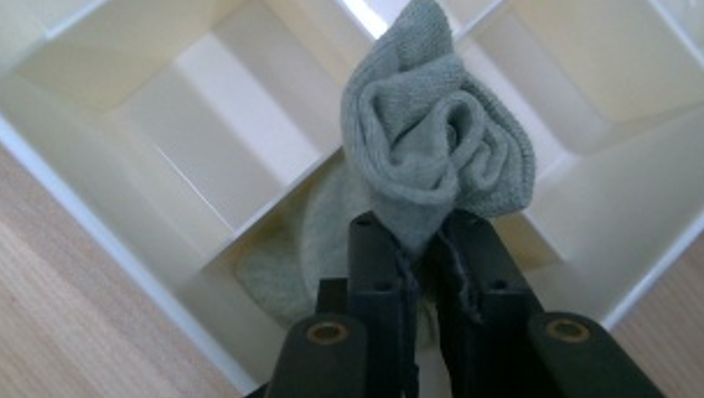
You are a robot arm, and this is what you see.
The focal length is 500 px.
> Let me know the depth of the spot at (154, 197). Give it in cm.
15.6 centimeters
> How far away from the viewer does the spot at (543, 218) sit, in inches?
6.2 inches
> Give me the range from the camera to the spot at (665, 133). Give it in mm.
136 millimeters
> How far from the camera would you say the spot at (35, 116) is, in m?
0.104 meters
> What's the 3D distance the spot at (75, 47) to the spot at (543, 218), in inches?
5.4 inches
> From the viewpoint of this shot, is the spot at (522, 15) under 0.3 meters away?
yes
